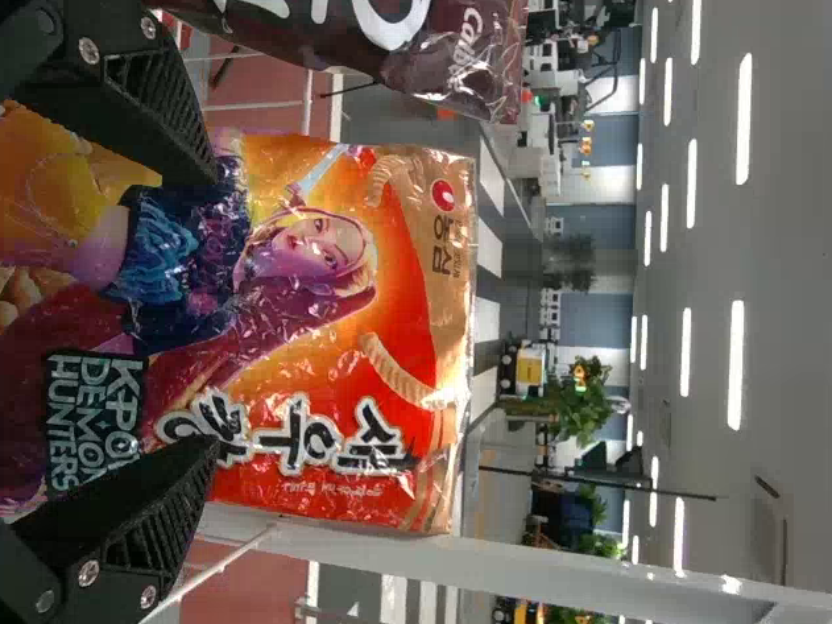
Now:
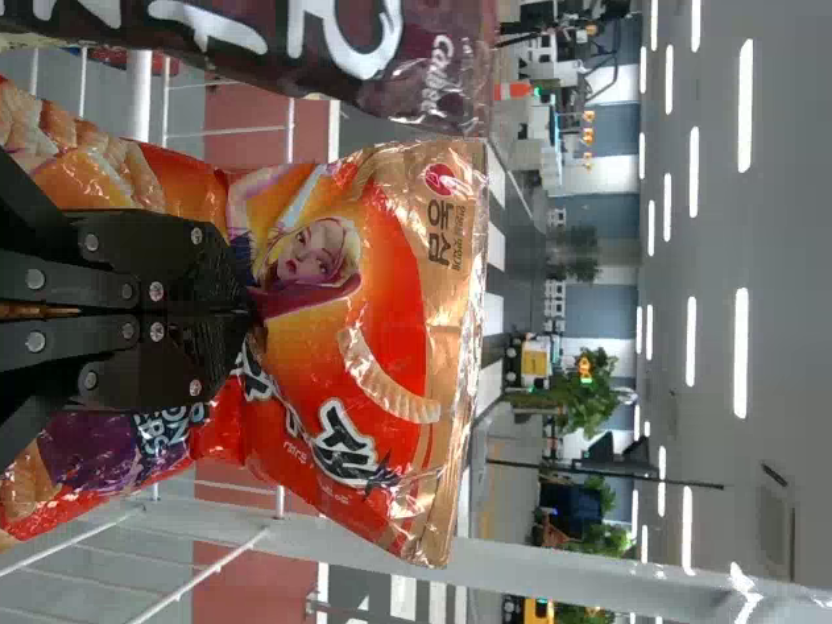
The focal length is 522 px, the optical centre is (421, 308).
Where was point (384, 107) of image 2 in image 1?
[409, 82]
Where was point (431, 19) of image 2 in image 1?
out of view
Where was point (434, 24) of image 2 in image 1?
out of view
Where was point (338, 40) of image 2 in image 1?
[365, 6]
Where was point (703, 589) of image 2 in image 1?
[744, 598]
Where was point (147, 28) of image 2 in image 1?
out of view
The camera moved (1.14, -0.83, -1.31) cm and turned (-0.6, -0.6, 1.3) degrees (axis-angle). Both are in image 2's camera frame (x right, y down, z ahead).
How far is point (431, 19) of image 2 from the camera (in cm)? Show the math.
Match in image 1: out of view, so can't triangulate
Depth ~ 22.6 cm
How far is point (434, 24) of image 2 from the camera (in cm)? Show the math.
Match in image 1: out of view, so can't triangulate
Depth ~ 22.7 cm
